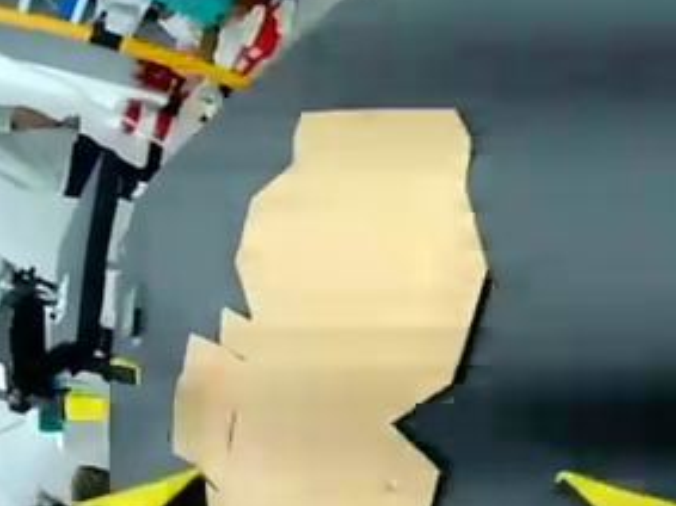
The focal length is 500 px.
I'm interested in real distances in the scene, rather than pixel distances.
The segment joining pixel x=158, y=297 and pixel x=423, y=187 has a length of 19.6 inches.
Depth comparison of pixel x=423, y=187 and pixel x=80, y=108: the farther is pixel x=80, y=108.
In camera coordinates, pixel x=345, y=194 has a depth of 14.0 inches.
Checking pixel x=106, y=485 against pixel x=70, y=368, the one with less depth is pixel x=70, y=368.
